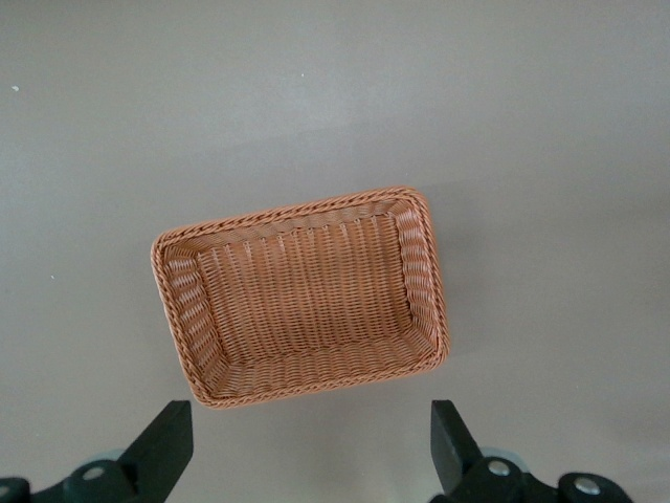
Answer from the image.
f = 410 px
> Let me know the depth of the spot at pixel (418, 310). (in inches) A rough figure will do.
22 in
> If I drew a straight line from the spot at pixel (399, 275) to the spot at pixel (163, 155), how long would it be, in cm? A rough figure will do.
35 cm
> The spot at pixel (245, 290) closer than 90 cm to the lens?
yep
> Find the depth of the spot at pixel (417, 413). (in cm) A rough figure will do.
60 cm
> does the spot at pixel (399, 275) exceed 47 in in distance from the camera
nope
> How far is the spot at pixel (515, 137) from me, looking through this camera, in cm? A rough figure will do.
53 cm
